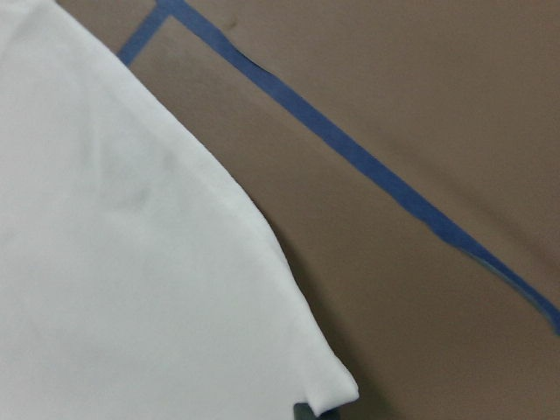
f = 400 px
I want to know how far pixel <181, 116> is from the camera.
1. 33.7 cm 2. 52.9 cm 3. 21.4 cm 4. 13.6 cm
3.
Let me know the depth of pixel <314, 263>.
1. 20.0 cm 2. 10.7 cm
1.
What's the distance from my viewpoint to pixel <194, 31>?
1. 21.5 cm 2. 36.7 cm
1.
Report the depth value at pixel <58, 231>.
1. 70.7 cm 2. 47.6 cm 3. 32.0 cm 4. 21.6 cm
4.
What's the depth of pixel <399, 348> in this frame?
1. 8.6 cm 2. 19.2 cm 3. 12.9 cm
2.
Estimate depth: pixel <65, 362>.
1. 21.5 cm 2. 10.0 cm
1.
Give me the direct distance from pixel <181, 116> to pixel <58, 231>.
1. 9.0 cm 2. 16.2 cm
1.
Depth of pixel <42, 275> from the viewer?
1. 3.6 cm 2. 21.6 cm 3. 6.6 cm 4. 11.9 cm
2.
